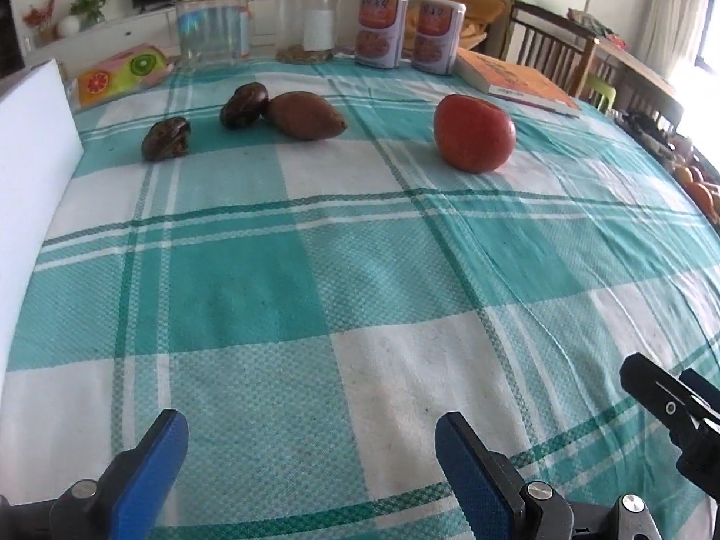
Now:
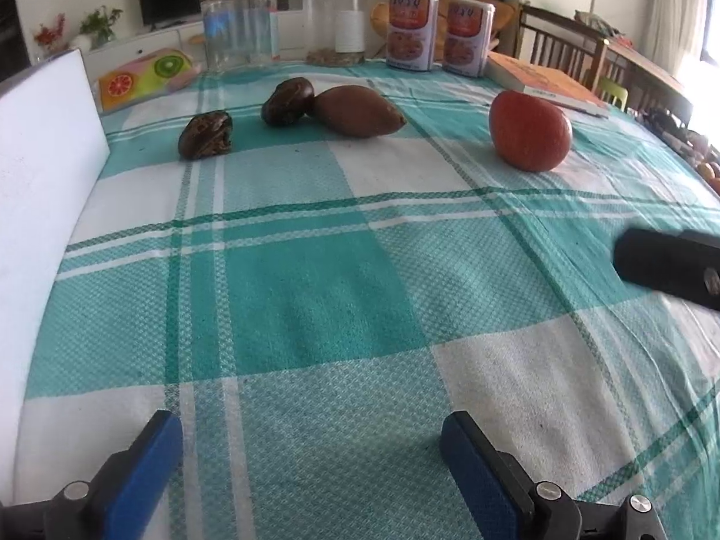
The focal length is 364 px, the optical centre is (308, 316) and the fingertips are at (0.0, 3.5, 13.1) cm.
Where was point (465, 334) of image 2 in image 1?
[363, 325]
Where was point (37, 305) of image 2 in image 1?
[18, 294]
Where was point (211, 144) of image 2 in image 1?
[170, 148]
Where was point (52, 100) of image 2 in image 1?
[32, 111]
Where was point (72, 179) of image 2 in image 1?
[49, 179]
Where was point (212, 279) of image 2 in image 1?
[158, 273]
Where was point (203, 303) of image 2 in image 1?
[149, 294]
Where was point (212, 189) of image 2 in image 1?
[167, 191]
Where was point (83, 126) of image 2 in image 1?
[59, 131]
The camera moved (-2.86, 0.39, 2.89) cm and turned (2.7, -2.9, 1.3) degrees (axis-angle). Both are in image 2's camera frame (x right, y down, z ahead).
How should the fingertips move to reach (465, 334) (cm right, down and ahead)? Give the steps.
In image 1: (363, 325)
Lens distortion: too large to triangulate
Estimated depth ≈ 13.8 cm
Right of the camera ≈ 6.3 cm
Down from the camera ≈ 0.7 cm
From the fingertips = (right, down, depth) - fingertips = (6.3, 0.7, 13.8) - (0.0, 3.5, 13.1) = (6.3, -2.8, 0.7) cm
Is that point where the fingertips would close? no
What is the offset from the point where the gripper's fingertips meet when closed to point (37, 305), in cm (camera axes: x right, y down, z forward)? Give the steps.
In image 1: (18, 294)
Lens distortion: too large to triangulate
Estimated depth ≈ 14.3 cm
Right of the camera ≈ -13.4 cm
Down from the camera ≈ -0.6 cm
From the fingertips = (right, down, depth) - fingertips = (-13.4, -0.6, 14.3) - (0.0, 3.5, 13.1) = (-13.4, -4.1, 1.2) cm
Is that point where the fingertips would close? no
